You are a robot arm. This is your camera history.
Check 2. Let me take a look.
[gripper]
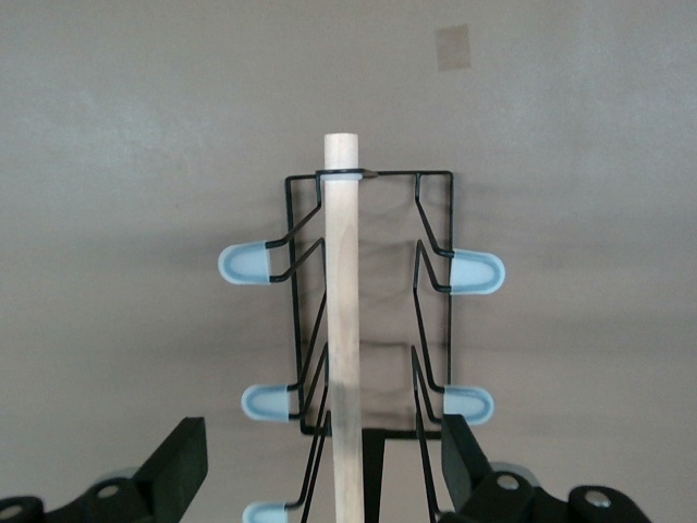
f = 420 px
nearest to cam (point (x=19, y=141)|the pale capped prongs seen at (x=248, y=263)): the pale capped prongs seen at (x=248, y=263)
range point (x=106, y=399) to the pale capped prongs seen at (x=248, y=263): 313 mm
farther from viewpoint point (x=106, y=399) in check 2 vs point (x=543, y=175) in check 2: point (x=106, y=399) in check 2
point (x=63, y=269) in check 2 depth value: 381 mm
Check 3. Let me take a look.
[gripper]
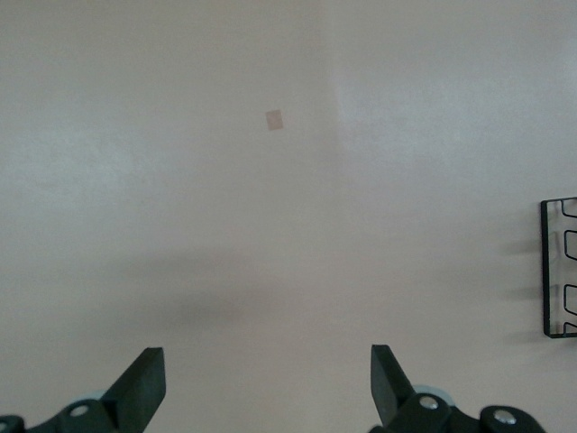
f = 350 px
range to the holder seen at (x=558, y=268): 564 mm
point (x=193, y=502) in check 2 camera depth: 421 mm
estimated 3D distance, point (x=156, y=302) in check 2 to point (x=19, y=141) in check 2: 179 mm
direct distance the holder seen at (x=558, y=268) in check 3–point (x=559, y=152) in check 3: 187 mm
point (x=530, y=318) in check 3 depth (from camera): 575 mm
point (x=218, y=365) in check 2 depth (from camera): 385 mm
